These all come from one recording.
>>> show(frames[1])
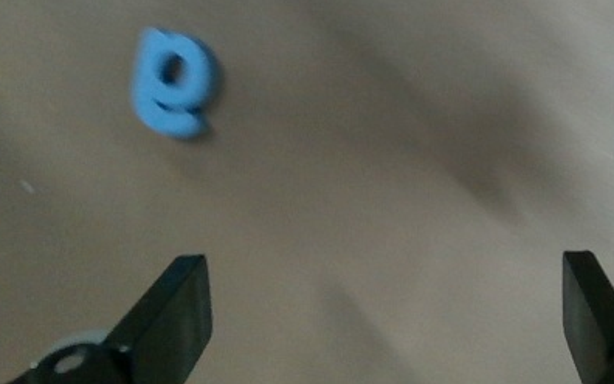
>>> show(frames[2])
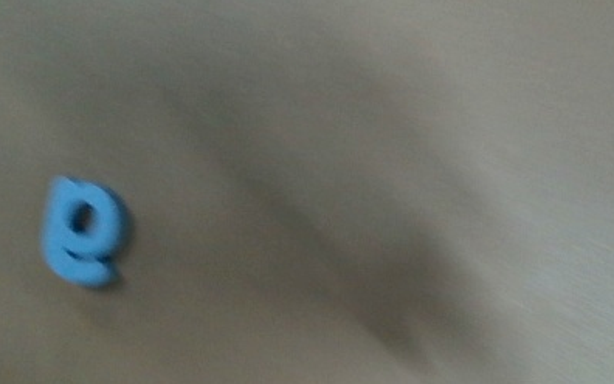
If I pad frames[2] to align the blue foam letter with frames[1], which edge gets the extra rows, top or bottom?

bottom

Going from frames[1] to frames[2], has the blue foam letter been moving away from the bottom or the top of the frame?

the top

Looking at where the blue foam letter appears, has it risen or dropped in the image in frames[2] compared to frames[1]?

dropped

